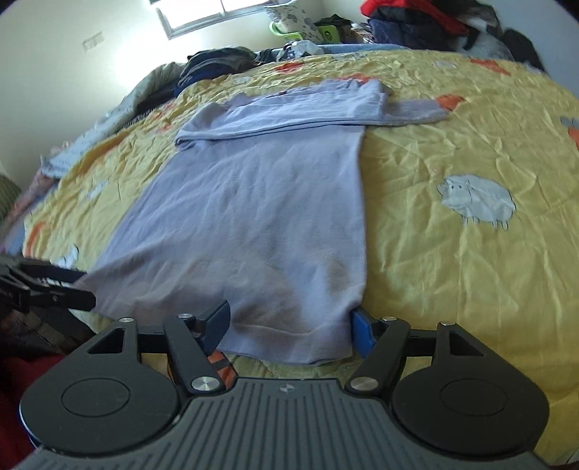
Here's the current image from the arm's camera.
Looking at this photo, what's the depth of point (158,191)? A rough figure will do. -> 33 cm from the camera.
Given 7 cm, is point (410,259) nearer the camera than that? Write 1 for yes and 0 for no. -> 0
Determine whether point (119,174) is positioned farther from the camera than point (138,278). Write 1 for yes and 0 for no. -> 1
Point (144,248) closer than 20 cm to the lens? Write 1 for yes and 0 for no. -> 0
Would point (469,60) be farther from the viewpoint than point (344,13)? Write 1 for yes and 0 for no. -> 0
